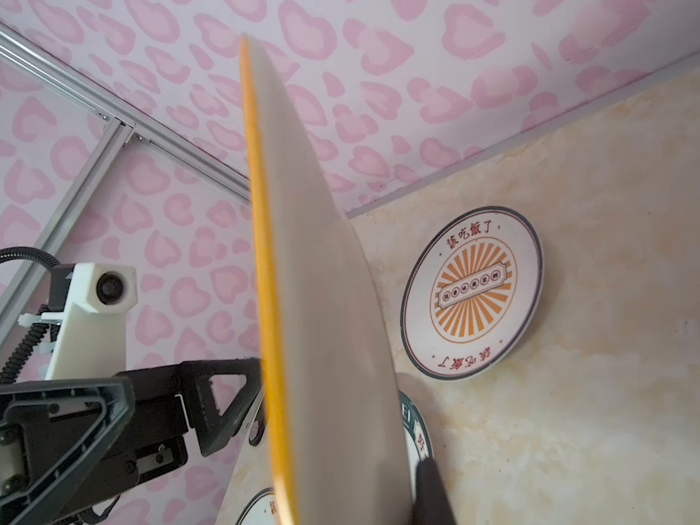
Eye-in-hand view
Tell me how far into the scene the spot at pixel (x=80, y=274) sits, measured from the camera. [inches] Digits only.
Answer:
10.8
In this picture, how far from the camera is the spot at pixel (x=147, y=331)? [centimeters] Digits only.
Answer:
72.9
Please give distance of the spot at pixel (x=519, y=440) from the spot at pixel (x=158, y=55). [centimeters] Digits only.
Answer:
65.0
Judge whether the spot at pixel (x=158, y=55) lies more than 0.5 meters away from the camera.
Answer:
yes
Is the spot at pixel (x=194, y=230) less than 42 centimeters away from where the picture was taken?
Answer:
no
